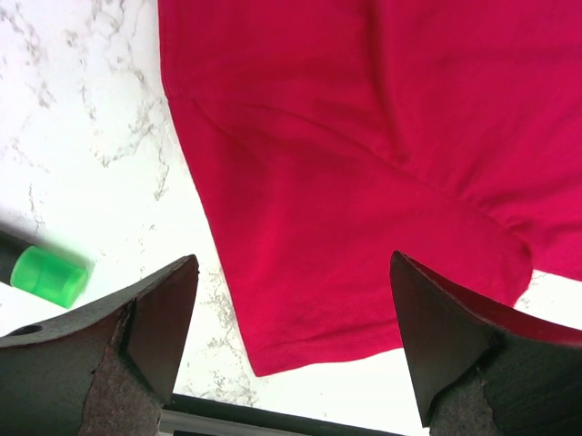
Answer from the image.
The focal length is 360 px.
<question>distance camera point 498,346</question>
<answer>Relative to the camera, point 498,346 sits at a depth of 2.7 in.</answer>
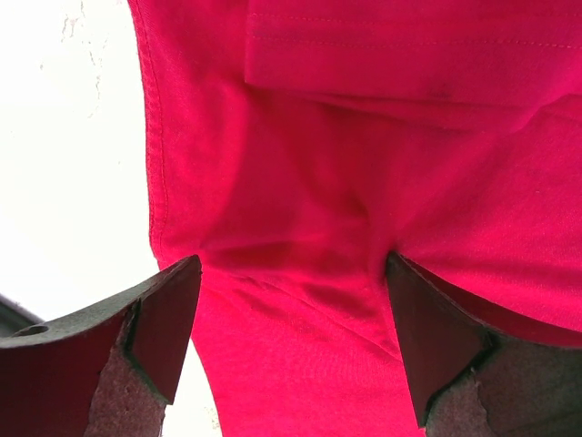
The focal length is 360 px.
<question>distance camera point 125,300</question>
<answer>Relative to the camera, point 125,300 sits at a depth of 3.7 in.</answer>
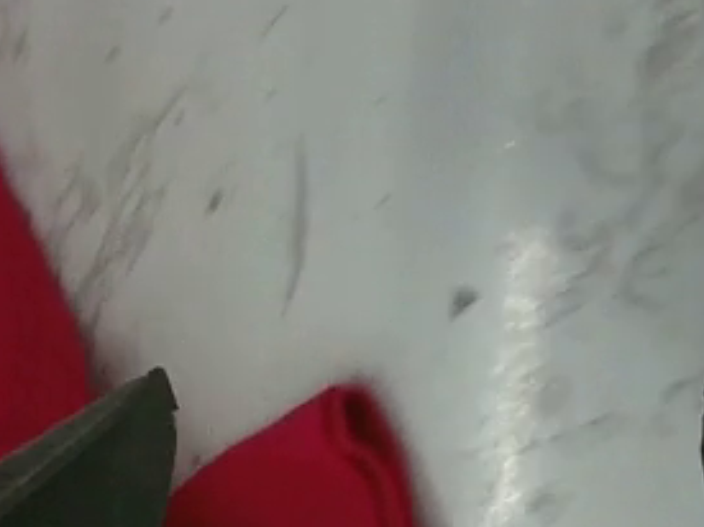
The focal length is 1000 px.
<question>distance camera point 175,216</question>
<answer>Relative to the camera, point 175,216 sits at a depth of 12.2 in.</answer>
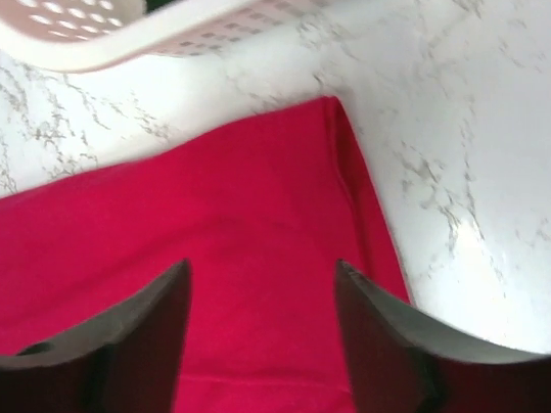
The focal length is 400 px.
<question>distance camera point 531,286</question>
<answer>Relative to the camera, point 531,286 sits at a depth of 7.0 in.</answer>
